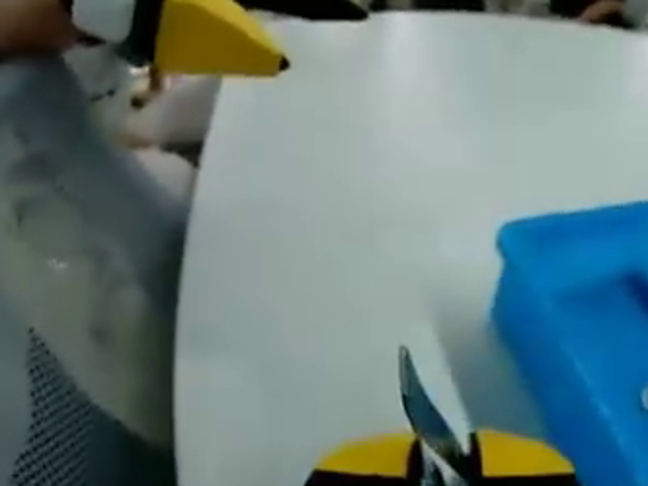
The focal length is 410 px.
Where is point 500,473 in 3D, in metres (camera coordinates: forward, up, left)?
(0.075, -0.052, -0.035)

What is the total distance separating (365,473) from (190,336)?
0.148 m

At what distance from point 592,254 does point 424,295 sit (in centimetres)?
9.1

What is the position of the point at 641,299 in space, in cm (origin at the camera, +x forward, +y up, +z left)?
(18.1, -3.5, -17.5)

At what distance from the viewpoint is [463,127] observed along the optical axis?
0.333m

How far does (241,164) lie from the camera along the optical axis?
1.031 ft

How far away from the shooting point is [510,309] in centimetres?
16.8

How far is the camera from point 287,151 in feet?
1.058

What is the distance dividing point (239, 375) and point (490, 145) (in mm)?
257

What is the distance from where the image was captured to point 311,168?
0.992 ft

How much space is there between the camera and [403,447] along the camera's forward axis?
0.090m

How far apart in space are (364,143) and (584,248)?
195 mm

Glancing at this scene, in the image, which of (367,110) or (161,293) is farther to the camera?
(367,110)

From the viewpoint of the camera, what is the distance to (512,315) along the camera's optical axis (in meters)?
0.167

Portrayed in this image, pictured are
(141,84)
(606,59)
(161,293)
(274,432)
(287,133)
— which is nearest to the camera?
(274,432)

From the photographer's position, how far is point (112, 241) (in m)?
0.220

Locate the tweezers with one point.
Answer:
(422,405)

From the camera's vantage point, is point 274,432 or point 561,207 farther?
point 561,207
